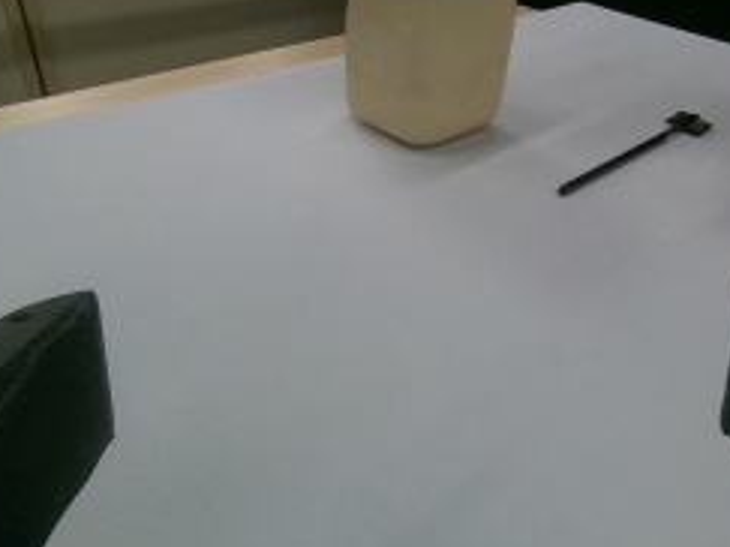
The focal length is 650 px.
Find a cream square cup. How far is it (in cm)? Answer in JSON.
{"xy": [434, 7], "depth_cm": 35.0}
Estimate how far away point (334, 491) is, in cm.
20.8
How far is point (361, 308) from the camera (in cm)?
28.1
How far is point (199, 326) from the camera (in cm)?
26.9
